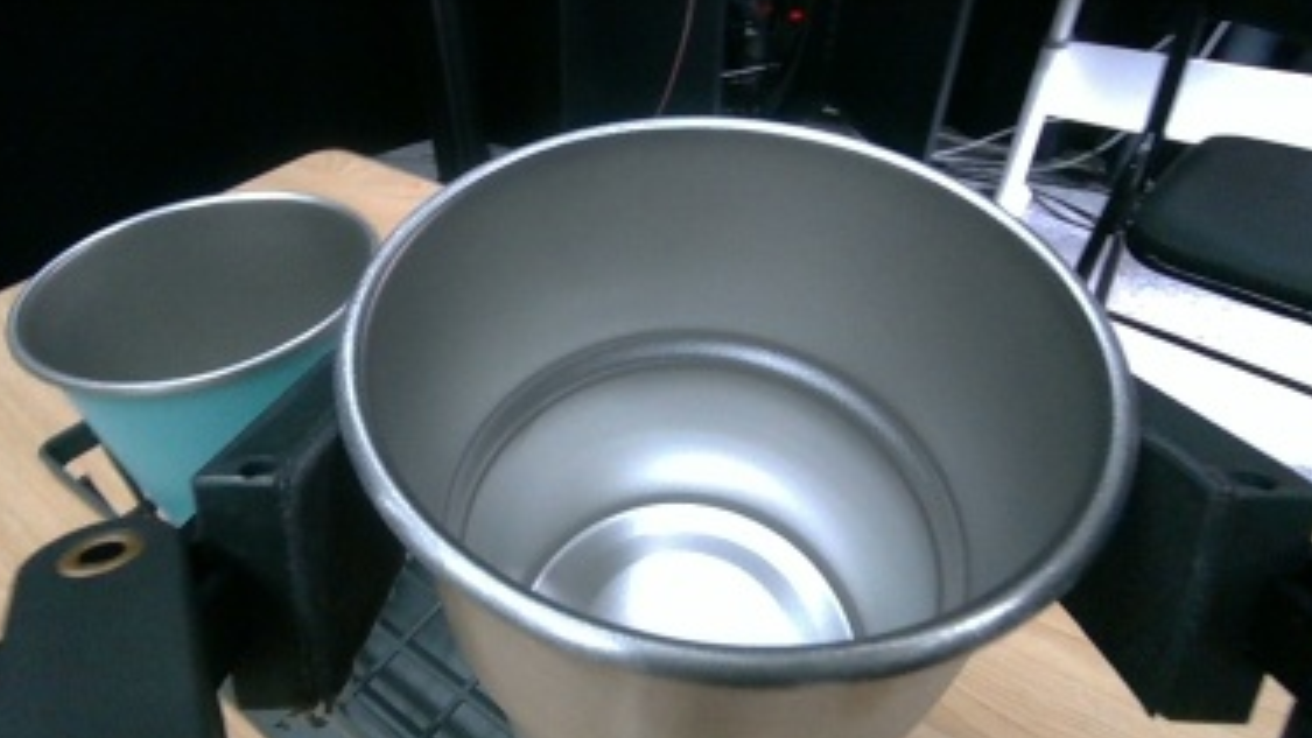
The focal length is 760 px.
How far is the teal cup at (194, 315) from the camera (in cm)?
20.0
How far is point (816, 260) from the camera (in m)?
0.110
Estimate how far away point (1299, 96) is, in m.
1.288
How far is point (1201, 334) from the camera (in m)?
1.397
